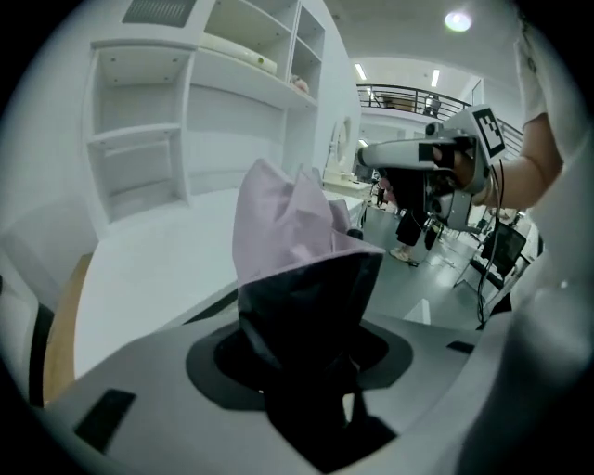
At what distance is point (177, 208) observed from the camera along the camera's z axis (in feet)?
1.211

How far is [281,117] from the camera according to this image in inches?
29.74

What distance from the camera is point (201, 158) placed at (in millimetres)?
515

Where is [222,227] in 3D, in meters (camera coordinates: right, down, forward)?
(-0.166, -0.020, 0.287)

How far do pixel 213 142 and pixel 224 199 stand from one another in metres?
0.330

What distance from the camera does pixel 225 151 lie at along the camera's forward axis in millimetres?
595

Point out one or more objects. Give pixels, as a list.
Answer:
- ceiling lamp [457,21]
- umbrella [289,224]

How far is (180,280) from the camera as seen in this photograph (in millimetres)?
150

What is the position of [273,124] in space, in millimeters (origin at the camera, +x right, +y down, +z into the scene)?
(-153, -705, 737)

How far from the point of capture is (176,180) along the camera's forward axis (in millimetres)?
384

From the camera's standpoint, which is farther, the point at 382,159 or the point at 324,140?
the point at 324,140

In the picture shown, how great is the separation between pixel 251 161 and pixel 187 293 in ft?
2.623

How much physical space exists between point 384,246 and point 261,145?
1898mm

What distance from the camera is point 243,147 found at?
0.659m

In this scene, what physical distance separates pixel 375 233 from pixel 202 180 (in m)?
2.300

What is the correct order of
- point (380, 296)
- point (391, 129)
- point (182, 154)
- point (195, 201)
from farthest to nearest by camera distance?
point (391, 129), point (380, 296), point (195, 201), point (182, 154)

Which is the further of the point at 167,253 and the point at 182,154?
the point at 182,154

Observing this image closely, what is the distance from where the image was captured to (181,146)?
281 millimetres
